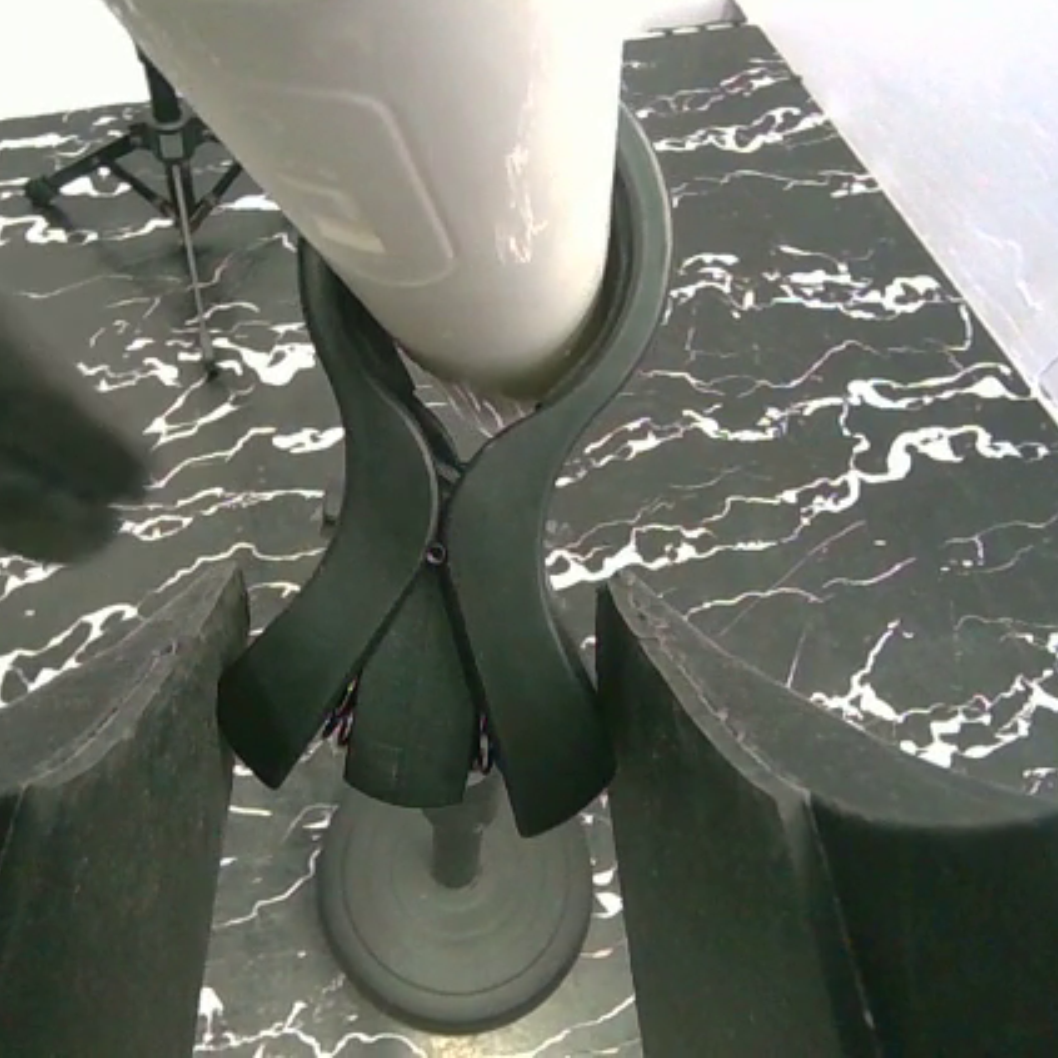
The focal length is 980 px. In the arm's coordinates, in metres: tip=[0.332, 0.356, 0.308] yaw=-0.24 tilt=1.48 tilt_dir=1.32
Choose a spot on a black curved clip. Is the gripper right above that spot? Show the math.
Black curved clip: at (423, 614)
Where the gripper would land: (424, 598)
Error right in the image ≈ -0.001 m
Error up in the image ≈ -0.013 m
Image right, in the arm's axes = (cos(yaw), sin(yaw)) = (cos(-0.24), sin(-0.24)) = (0.971, -0.238)
Image up, in the arm's axes = (-sin(yaw), cos(yaw)) = (0.238, 0.971)
Move = error right × image right + error up × image up = -0.001 × (0.971, -0.238) + (-0.013) × (0.238, 0.971) = (-0.004, -0.012) m
Target = tip + move = (0.332, 0.356) + (-0.004, -0.012) = (0.328, 0.344) m
Length of the move = √((-0.004)² + (-0.012)²) = 0.013 m
Lined up (within 0.02 m)? 0.013 < 0.02, so yes
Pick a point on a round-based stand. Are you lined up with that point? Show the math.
Round-based stand: at (451, 919)
Where the gripper would land: (424, 598)
Error right in the image ≈ 0.030 m
Error up in the image ≈ 0.007 m (measured parallel to the ground, though from here the point appears below the landing spot)
Image right, in the arm's axes = (cos(yaw), sin(yaw)) = (cos(-0.24), sin(-0.24)) = (0.971, -0.238)
Image up, in the arm's axes = (-sin(yaw), cos(yaw)) = (0.238, 0.971)
Move = error right × image right + error up × image up = 0.030 × (0.971, -0.238) + 0.007 × (0.238, 0.971) = (0.031, 0.000) m
Target = tip + move = (0.332, 0.356) + (0.031, 0.000) = (0.363, 0.356) m
Length of the move = √(0.031² + 0.000²) = 0.031 m
Lined up (within 0.02 m)? 0.031 ≥ 0.02, so no
